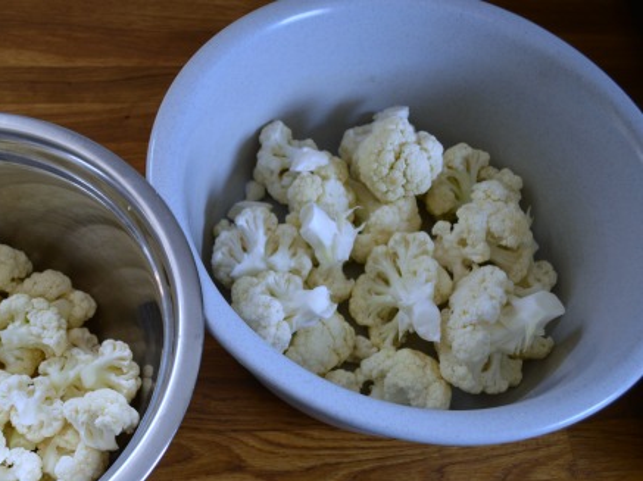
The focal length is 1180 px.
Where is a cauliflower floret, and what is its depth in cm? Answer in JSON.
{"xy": [493, 331], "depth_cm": 57.4}
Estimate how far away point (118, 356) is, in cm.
54.8
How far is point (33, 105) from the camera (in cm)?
68.9
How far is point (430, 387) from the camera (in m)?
0.574
